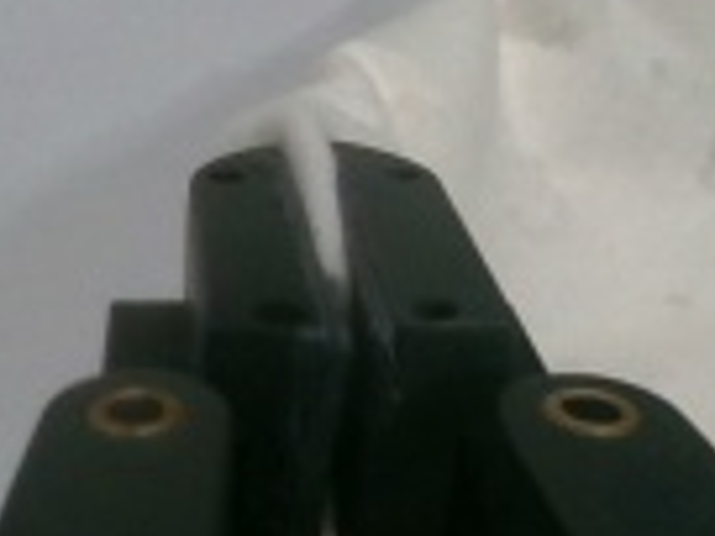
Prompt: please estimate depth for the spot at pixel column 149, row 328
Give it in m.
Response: roughly 0.095 meters

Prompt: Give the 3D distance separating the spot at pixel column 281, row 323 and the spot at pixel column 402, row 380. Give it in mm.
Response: roughly 11 millimeters

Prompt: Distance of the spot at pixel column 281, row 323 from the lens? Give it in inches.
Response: roughly 3.5 inches

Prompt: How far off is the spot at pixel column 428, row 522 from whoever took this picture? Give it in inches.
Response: roughly 3.5 inches

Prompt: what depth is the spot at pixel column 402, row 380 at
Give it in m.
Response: roughly 0.085 meters

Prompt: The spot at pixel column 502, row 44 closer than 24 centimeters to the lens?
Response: yes

